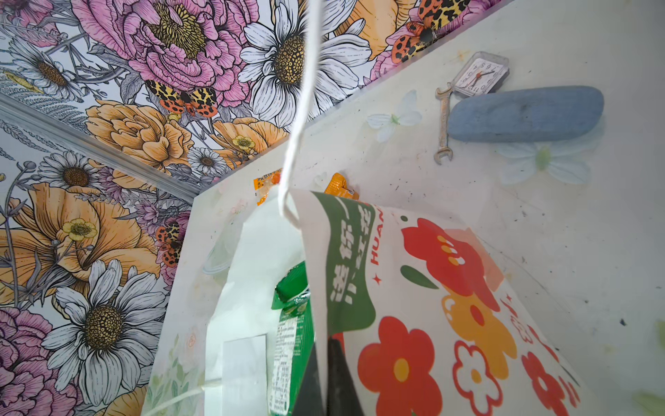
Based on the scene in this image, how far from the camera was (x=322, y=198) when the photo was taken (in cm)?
11.2

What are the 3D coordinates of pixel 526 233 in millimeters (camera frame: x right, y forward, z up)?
(243, 281, -14)

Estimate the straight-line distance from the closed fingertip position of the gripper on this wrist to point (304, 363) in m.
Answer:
0.045

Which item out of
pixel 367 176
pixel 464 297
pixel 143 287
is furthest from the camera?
pixel 143 287

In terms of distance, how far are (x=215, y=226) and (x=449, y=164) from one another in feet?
2.131

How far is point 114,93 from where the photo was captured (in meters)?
0.568

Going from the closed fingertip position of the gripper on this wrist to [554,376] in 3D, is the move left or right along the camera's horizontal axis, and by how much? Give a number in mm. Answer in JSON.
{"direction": "right", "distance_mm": 166}

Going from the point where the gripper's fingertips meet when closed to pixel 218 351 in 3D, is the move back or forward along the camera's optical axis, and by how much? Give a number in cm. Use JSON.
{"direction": "forward", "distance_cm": 12.9}

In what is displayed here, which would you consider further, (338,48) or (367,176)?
(338,48)

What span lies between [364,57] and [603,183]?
1.467ft

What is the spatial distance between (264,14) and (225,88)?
188 millimetres

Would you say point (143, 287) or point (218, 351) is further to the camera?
point (143, 287)

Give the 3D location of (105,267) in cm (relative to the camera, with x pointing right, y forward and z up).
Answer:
(-62.5, 65.9, -12.2)

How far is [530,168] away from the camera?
0.991 feet

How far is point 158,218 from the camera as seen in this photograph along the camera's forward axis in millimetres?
806

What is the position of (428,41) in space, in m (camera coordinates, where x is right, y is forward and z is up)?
(0.215, 0.489, 0.351)

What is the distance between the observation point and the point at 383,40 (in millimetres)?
484

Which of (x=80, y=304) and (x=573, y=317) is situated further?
(x=80, y=304)

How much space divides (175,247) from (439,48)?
3.064ft

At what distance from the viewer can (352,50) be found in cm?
49.7

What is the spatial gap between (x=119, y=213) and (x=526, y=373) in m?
0.960

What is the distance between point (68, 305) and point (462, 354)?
2.827 feet

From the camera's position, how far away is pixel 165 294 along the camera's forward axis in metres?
0.762

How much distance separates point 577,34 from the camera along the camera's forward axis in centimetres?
32.5

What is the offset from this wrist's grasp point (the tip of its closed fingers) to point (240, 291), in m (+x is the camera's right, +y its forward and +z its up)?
(-0.078, 0.124, -0.011)

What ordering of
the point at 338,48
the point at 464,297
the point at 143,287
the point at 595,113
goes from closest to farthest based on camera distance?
the point at 464,297
the point at 595,113
the point at 338,48
the point at 143,287

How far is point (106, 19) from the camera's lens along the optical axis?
0.444 metres
